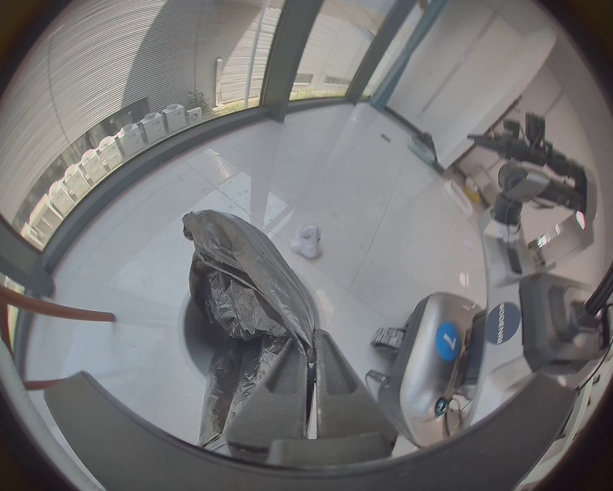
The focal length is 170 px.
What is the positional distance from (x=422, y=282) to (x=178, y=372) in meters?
1.035

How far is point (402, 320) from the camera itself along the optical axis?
1.989 ft

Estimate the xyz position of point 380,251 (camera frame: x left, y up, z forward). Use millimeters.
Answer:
(-343, -23, 733)

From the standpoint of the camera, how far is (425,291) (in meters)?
0.707

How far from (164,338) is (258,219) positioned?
507 mm

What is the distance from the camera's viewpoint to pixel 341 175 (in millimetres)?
871

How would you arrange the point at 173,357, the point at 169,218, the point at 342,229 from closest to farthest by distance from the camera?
the point at 173,357, the point at 169,218, the point at 342,229

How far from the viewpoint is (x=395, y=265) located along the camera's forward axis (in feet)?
2.377

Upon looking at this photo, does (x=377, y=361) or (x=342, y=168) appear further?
(x=342, y=168)

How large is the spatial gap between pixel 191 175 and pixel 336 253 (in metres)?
0.704

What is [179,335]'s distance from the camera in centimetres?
36.6

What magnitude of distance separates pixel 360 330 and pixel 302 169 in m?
0.777

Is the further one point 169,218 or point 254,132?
point 254,132

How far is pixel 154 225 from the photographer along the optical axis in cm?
46.4

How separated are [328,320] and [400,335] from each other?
23.6cm

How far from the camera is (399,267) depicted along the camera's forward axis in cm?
72.5

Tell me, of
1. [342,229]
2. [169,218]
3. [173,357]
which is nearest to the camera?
[173,357]

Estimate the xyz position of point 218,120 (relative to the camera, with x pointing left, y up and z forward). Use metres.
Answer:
(0.501, 0.710, 0.731)

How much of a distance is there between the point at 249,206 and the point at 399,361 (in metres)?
0.699

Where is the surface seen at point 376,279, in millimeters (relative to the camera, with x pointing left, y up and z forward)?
(-293, -140, 663)

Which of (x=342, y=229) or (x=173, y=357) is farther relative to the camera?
(x=342, y=229)

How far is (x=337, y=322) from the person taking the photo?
539 millimetres

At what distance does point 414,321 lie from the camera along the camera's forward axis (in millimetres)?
366
